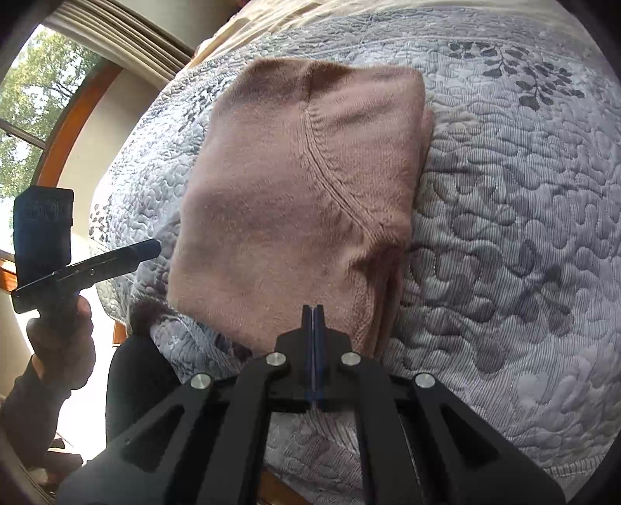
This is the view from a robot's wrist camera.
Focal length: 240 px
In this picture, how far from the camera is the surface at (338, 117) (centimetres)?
~16.8 centimeters
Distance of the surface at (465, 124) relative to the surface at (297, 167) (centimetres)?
~17.0 centimeters
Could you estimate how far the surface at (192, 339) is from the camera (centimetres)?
~25.8 centimeters
